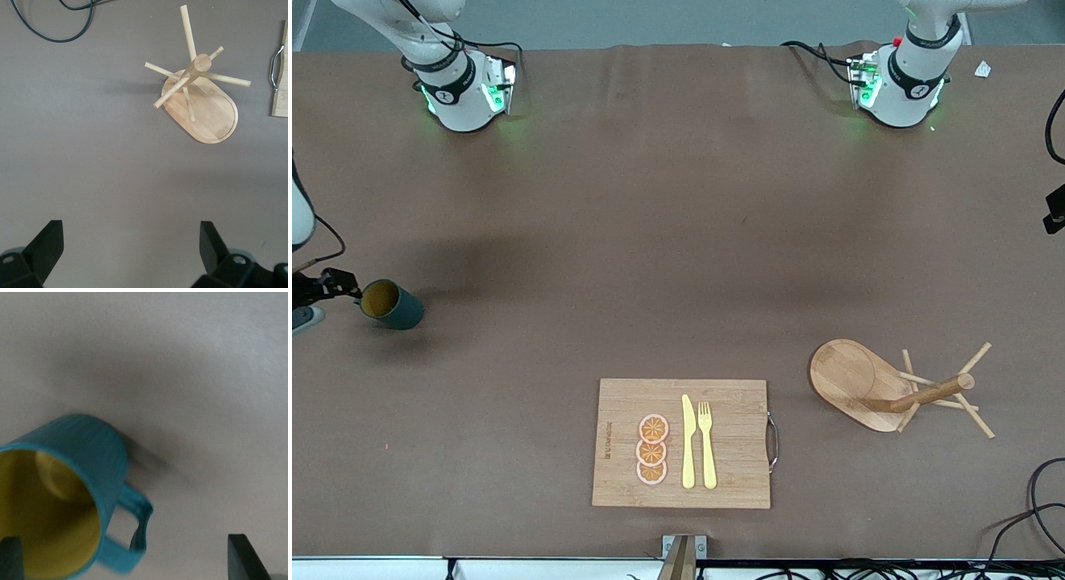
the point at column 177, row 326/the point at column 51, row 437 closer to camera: The point at column 51, row 437.
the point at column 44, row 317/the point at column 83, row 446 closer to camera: The point at column 83, row 446.
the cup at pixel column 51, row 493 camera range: 28.0 cm.
